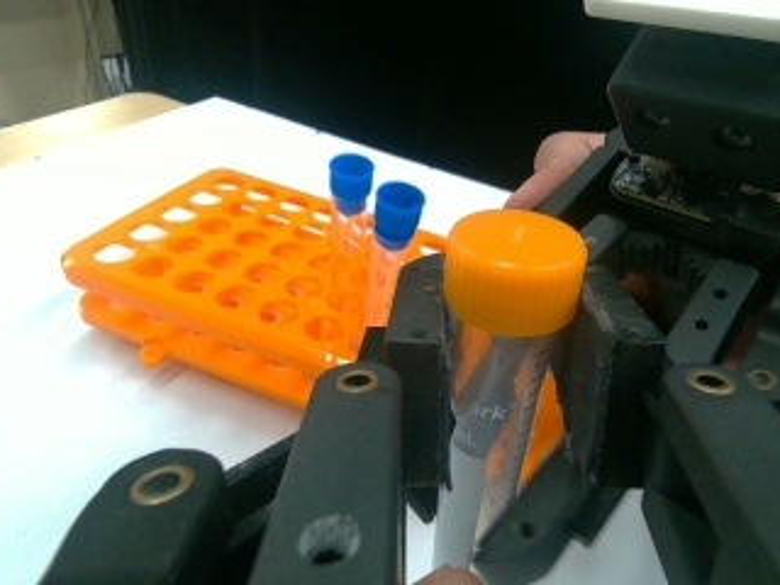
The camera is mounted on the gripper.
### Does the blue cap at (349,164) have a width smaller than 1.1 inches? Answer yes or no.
yes

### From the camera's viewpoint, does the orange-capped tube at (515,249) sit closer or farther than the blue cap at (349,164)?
closer

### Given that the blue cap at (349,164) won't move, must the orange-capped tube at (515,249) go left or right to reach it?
left

